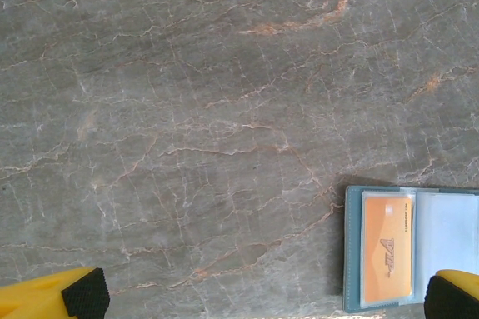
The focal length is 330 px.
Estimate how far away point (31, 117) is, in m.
0.24
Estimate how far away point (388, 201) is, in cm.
28.1
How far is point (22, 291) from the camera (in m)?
0.07
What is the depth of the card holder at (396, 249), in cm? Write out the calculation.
Real size ≈ 10.0 cm
Edge pixels: (418, 301), (421, 188)
Apparent size = √((421 − 418)² + (301 − 188)²) = 113 px
Depth = focal length × real size ÷ apparent size = 330 × 10.0 ÷ 113 = 29.2 cm
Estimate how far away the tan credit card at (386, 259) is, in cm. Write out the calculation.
Real size ≈ 8.7 cm
Edge pixels: (386, 197), (386, 299)
Apparent size = 299 − 197 = 102 px
Depth = focal length × real size ÷ apparent size = 330 × 8.7 ÷ 102 = 28.1 cm
